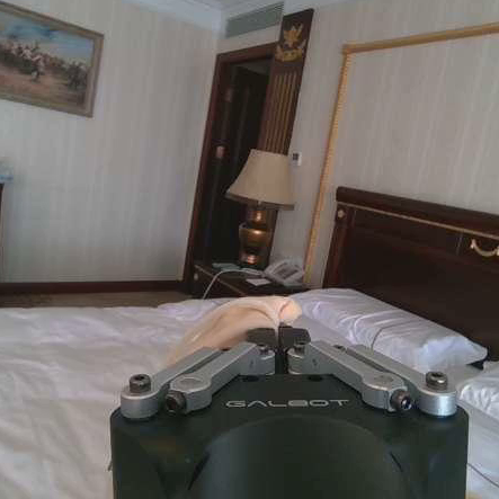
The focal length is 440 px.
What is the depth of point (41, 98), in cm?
309.5
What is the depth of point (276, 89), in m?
3.05
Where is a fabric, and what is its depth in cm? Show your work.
Pixel: (417, 341)
Edges: (297, 294), (467, 363)
Size in pixels = √((467 - 297)² + (363 - 294)²) = 183 px
Physical size ≈ 77.5 cm
Distance from the camera = focal length × physical size / size in pixels = 440 × 77.5 / 183 = 186.3 cm
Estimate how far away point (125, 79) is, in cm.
340.3
